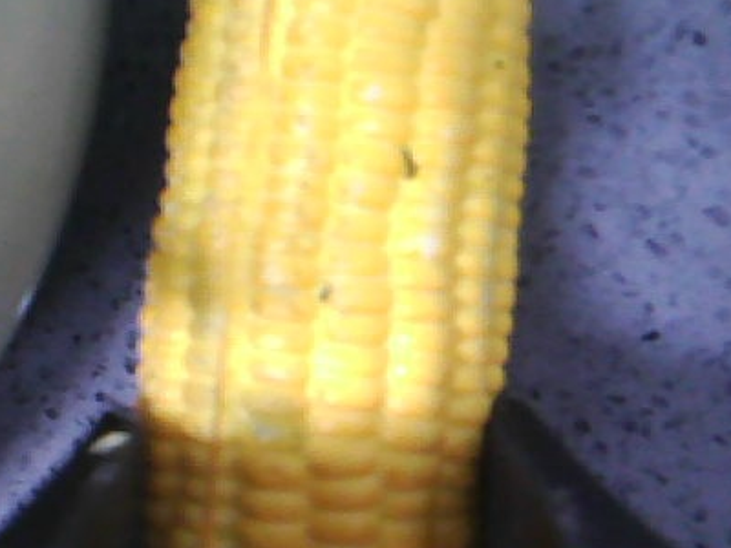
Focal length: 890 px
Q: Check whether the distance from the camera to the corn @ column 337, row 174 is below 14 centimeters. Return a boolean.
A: true
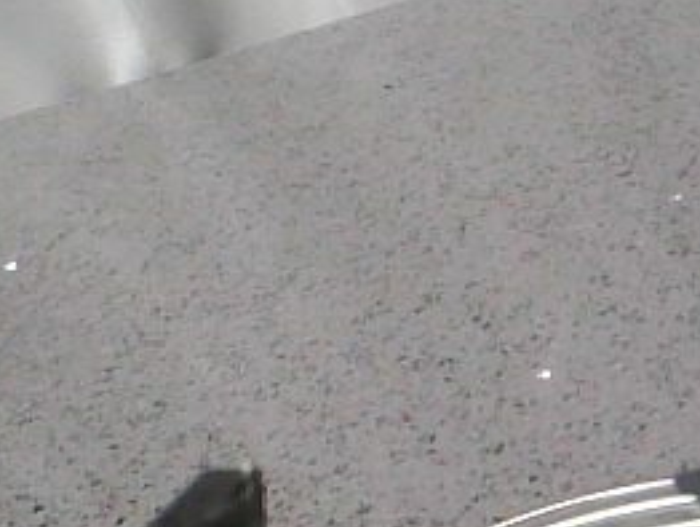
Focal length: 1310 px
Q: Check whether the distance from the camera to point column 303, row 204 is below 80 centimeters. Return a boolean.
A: true
